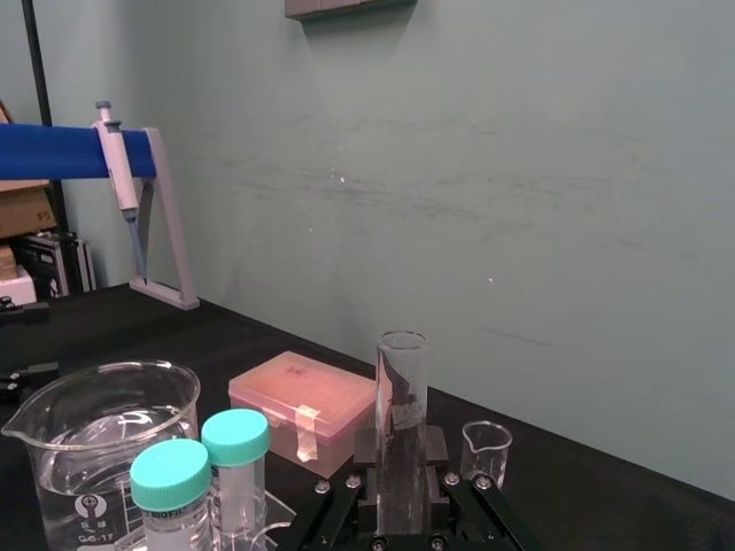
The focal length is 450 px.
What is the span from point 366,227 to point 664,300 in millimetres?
509

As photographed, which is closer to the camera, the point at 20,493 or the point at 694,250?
the point at 20,493

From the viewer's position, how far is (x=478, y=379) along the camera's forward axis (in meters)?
0.819

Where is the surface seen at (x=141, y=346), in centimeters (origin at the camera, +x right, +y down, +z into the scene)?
(-30.4, 8.4, 59.5)

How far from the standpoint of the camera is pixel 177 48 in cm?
109.0

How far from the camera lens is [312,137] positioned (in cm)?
91.0

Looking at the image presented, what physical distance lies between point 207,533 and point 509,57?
0.695 m

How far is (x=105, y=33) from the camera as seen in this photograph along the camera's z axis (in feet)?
4.119

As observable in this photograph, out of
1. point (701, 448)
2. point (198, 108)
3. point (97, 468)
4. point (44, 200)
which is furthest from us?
point (44, 200)

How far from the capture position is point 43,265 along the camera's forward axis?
5.028 feet

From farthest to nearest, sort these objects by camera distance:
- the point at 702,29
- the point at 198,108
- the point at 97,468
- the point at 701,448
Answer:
the point at 198,108 > the point at 701,448 > the point at 702,29 > the point at 97,468

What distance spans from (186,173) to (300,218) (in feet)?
1.361

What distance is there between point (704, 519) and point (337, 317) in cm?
73.0

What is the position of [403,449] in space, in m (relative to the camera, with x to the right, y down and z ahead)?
(0.011, 0.056, 0.152)

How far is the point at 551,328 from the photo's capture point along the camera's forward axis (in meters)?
0.718

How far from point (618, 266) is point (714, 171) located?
0.162 m

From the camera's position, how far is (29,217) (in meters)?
1.551

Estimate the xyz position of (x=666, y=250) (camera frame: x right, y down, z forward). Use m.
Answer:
(0.396, -0.043, 0.602)

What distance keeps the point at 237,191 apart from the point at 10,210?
0.993 metres

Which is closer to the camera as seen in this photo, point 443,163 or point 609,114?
point 609,114

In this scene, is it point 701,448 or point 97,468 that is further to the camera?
point 701,448

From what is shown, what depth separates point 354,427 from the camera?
39.3 cm

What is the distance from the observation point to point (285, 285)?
41.73 inches
